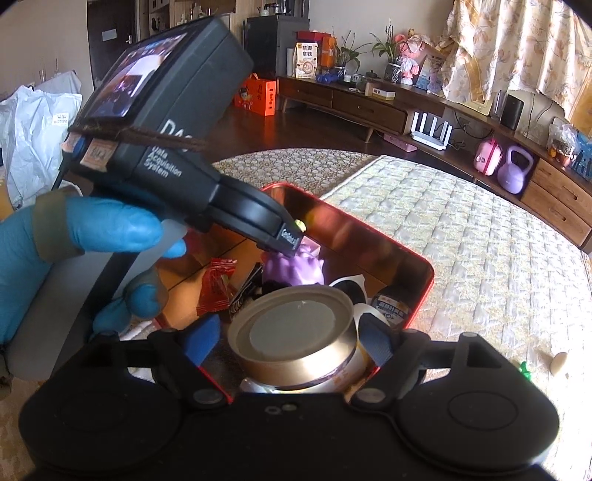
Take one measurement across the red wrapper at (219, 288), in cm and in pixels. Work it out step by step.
True span ≈ 2.7 cm
Edge pixels: (201, 284), (231, 291)
Span in pixels = √((231 − 201)² + (291 − 284)²) = 31 px
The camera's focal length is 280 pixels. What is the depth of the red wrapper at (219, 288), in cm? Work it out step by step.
Depth = focal length × true span ÷ span in pixels = 280 × 2.7 ÷ 31 = 24.4 cm
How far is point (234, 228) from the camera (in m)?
0.114
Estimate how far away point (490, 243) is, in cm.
33.0
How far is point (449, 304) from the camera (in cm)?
25.2
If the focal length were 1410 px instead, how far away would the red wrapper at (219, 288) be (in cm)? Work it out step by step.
Depth = focal length × true span ÷ span in pixels = 1410 × 2.7 ÷ 31 = 122.8 cm
